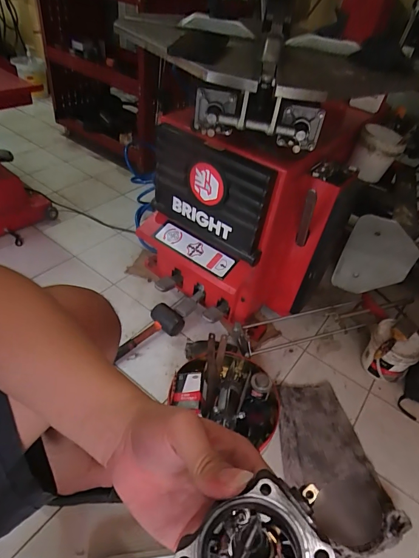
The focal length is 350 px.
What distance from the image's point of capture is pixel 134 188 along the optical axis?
1473 mm

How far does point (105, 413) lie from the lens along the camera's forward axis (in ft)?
0.874

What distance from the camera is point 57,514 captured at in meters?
0.665

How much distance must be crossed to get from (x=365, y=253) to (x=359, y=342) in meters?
0.322

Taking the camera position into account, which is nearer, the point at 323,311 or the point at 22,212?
the point at 323,311

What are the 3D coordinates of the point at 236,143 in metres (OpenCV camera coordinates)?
(0.055, -0.276, 0.717)

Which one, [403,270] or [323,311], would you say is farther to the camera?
[323,311]

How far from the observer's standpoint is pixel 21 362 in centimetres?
29.0

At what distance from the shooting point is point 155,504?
24.0 centimetres

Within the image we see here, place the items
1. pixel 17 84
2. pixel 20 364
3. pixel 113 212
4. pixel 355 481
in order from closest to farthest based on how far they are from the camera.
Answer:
pixel 20 364 → pixel 355 481 → pixel 17 84 → pixel 113 212

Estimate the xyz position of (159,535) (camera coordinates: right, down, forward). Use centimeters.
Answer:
(-3.4, 17.2, 23.6)

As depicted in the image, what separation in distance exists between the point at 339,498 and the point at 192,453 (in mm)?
687

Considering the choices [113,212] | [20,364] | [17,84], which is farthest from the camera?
[113,212]

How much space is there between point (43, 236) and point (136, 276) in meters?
0.358

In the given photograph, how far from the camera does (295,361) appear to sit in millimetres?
995

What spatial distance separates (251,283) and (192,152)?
1.200 feet

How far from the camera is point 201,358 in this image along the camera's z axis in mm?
903

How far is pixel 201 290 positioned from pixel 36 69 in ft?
6.424

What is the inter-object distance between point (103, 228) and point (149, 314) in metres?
0.457

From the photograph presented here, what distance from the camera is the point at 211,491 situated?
188 millimetres

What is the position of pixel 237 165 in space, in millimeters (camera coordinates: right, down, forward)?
(59, -237, 732)

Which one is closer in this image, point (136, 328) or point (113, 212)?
point (136, 328)

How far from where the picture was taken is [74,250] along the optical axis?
4.079 ft
